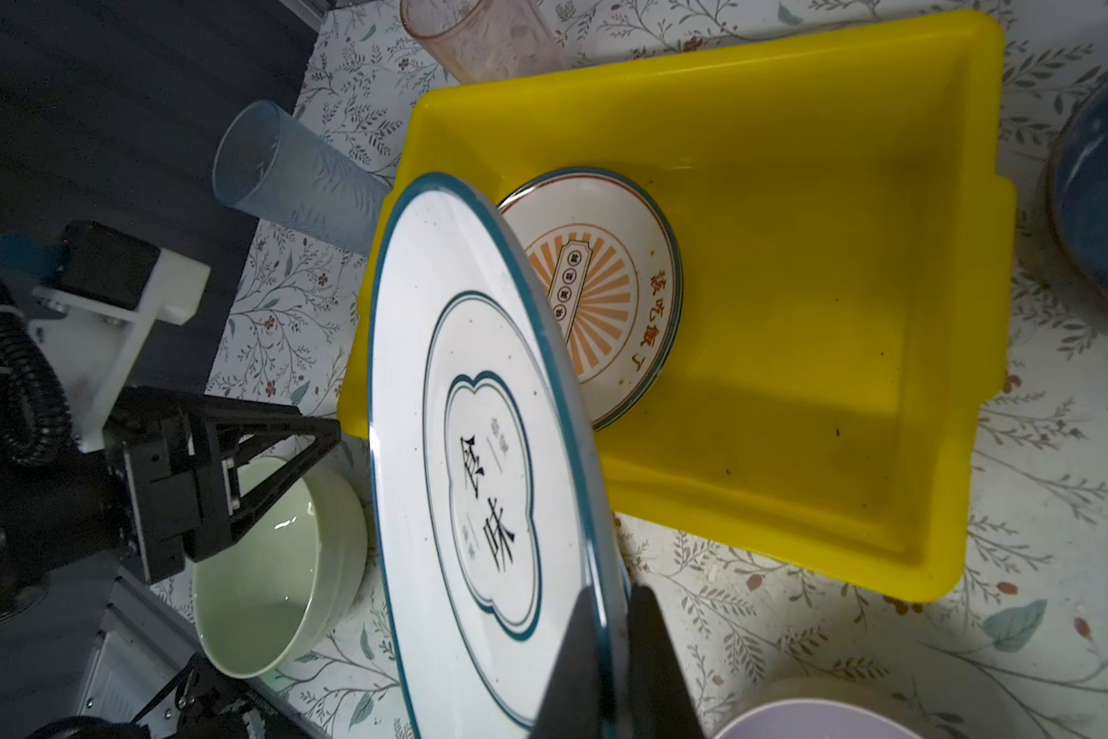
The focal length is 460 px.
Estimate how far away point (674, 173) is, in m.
0.356
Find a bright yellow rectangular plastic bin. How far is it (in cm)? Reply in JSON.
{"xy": [809, 151], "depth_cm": 30.9}
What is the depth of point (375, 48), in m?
0.554
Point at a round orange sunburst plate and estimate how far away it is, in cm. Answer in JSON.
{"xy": [590, 228], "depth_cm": 35.7}
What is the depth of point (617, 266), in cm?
34.2
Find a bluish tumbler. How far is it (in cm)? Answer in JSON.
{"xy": [281, 174], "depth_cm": 34.7}
